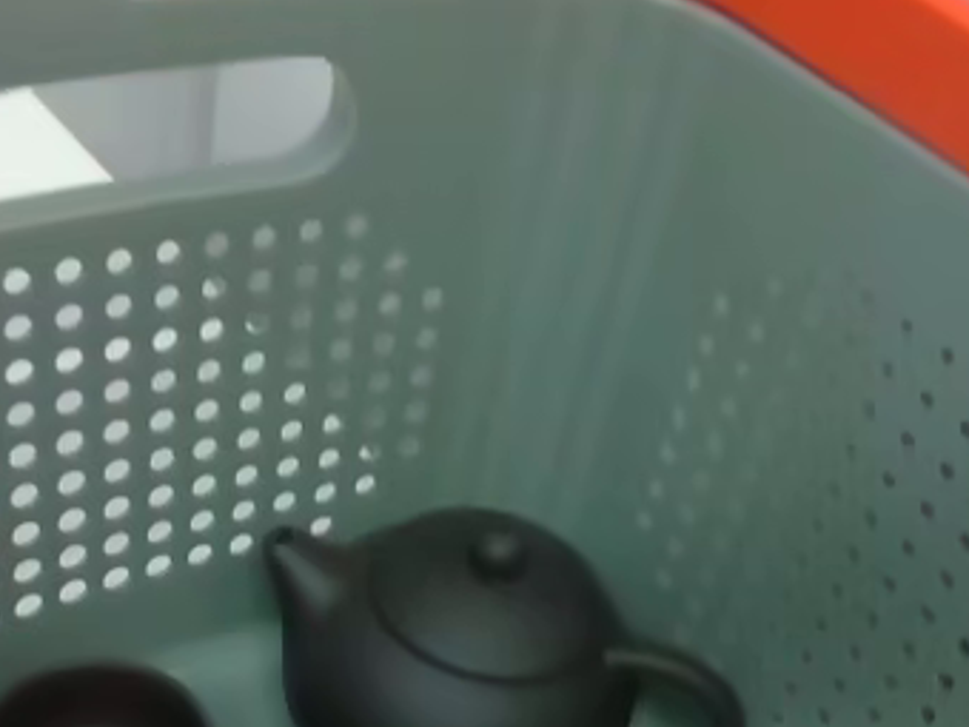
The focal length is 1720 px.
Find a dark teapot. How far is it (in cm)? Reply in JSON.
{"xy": [463, 665], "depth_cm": 36.4}
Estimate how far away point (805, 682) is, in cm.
37.9
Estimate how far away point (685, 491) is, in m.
0.39
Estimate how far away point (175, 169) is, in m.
0.33
